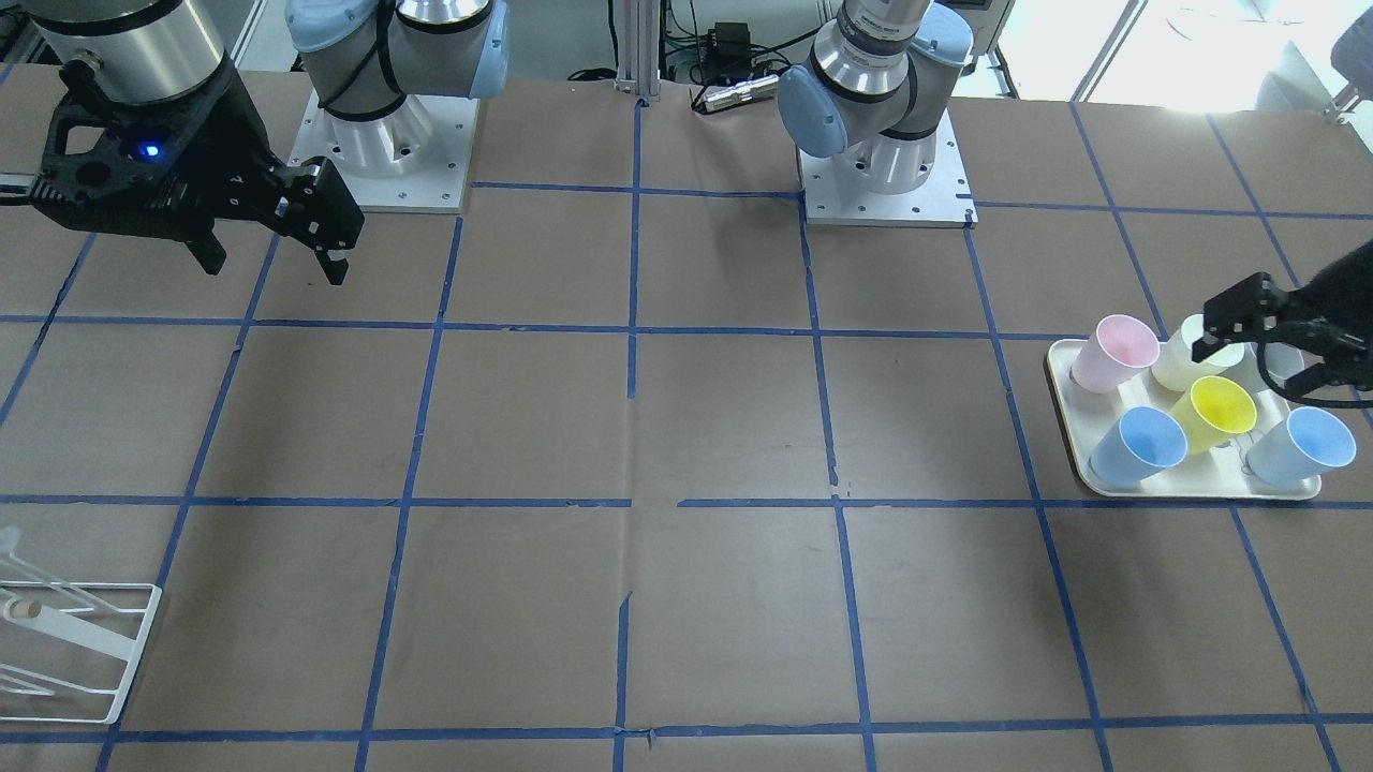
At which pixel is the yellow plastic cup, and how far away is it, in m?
(1219, 410), 0.894 m
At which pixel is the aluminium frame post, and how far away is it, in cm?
(638, 73), 116.0 cm
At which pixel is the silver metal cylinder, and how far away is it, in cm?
(721, 99), 117.1 cm
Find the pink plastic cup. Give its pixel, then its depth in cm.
(1119, 345), 93.8 cm
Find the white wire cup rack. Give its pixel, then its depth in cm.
(28, 613), 59.9 cm
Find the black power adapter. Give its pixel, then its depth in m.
(732, 36), 2.259 m
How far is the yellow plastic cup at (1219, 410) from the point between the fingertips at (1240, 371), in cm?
26.0
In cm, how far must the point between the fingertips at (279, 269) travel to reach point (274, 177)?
10.6
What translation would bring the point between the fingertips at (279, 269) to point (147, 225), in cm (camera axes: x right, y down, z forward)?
2.2, 0.4, -16.7
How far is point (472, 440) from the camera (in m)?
0.888
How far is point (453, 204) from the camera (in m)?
1.048
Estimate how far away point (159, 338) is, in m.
0.936
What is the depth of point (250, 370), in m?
0.913
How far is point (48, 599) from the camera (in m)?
0.762
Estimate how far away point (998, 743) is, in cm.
74.2
